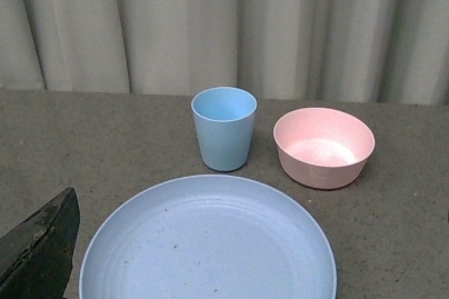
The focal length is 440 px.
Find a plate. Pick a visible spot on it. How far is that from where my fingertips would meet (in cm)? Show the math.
Where the fingertips would meet: at (253, 199), depth ≈ 10.0 cm
Plate: at (209, 267), depth ≈ 41.8 cm
Ahead = object depth − fingertip depth = 41.8 − 10.0 = 31.8 cm
Right of the fingertips ≈ -1.6 cm
Down from the fingertips ≈ 13.6 cm
Total distance = √(ahead² + right² + down²) = √(31.8² + (-1.6)² + 13.6²) = 34.6 cm
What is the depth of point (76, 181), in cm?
53.8
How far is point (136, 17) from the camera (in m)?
0.666
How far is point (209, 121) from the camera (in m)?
0.496
